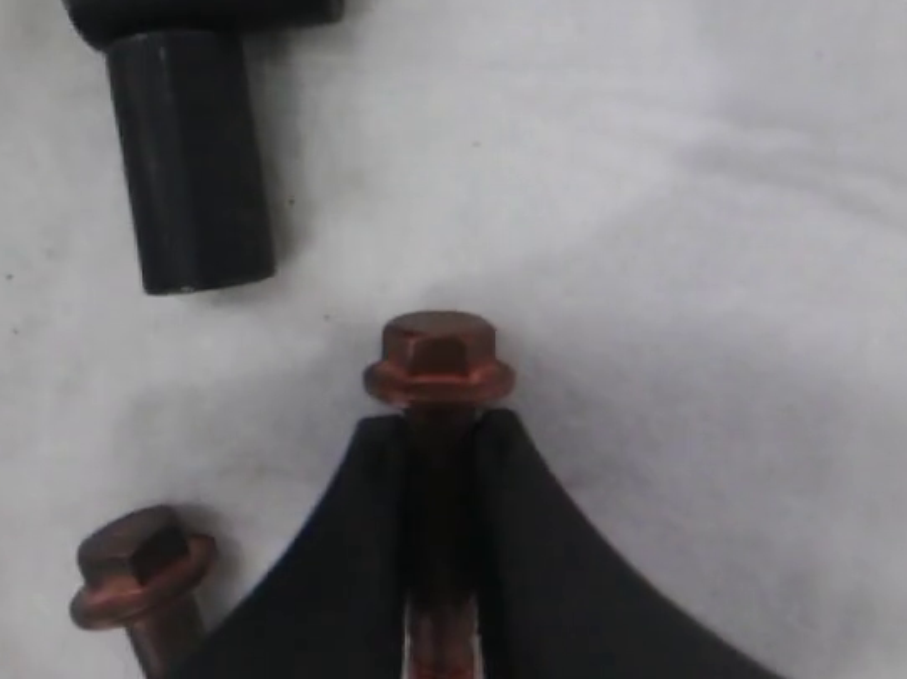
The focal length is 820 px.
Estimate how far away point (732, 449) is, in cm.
11.5
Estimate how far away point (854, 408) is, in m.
0.114
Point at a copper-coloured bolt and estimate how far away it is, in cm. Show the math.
Position in the image: (144, 566)
Endpoints: (87, 538), (202, 625)
Size in pixels = √((202 − 87)² + (625 − 538)²) = 144 px
Actual size ≈ 2.0 cm
Distance from the camera = focal length × actual size / size in pixels = 820 × 2.0 / 144 = 11.4 cm
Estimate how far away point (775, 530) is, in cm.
11.6
